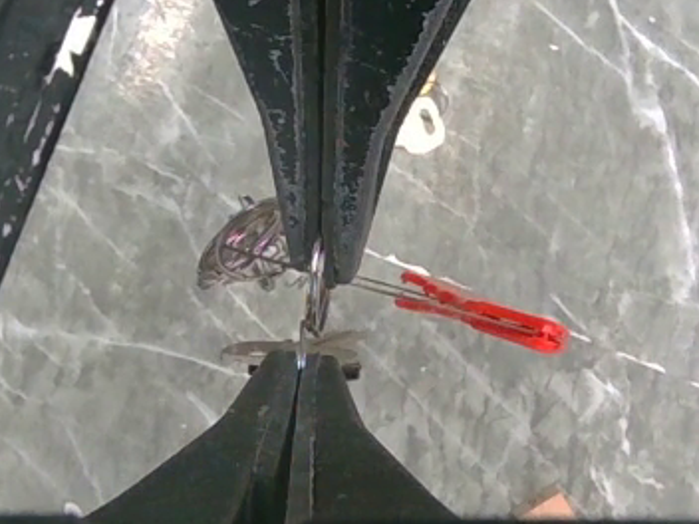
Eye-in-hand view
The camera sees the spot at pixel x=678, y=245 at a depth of 424 millimetres.
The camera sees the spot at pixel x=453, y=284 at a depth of 421 millimetres.
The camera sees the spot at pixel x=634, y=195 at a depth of 423 millimetres.
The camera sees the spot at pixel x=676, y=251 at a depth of 424 millimetres.
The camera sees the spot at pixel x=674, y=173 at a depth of 424 millimetres.
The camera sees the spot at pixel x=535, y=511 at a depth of 411 millimetres.
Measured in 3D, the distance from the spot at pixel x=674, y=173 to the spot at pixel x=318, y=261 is 316 millimetres.
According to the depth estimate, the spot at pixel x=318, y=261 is 157 millimetres from the camera.
